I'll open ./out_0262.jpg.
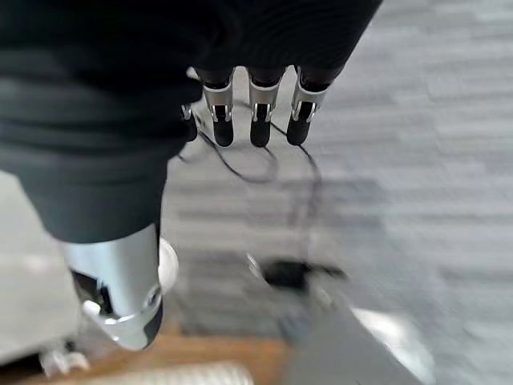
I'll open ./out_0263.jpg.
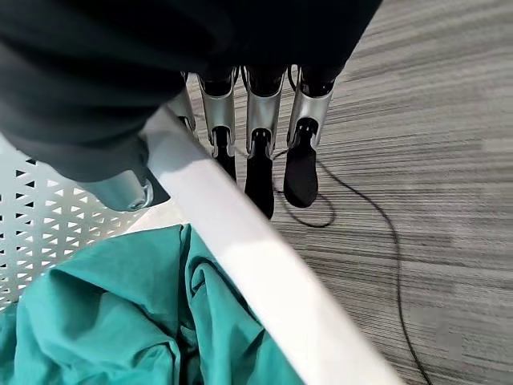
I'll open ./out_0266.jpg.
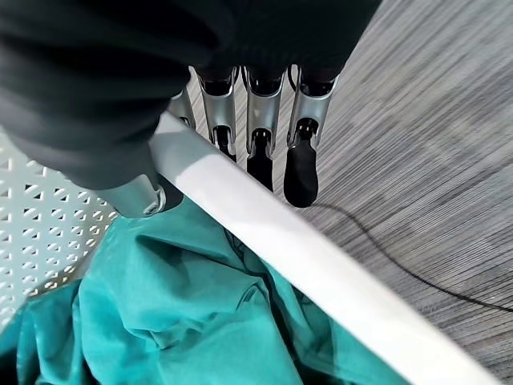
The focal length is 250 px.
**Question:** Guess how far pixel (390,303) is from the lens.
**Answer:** Roughly 3.3 inches.

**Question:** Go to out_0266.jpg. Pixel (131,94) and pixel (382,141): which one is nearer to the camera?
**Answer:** Pixel (131,94) sits closer.

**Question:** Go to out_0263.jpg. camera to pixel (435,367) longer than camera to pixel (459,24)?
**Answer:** No

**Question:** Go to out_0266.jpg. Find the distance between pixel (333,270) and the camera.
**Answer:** 3.3 inches.

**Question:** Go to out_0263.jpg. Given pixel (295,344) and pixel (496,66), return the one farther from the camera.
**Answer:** Pixel (496,66) is deeper.

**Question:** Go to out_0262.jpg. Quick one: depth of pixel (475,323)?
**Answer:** Approximately 20.3 inches.

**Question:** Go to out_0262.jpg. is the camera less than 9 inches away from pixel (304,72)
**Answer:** Yes

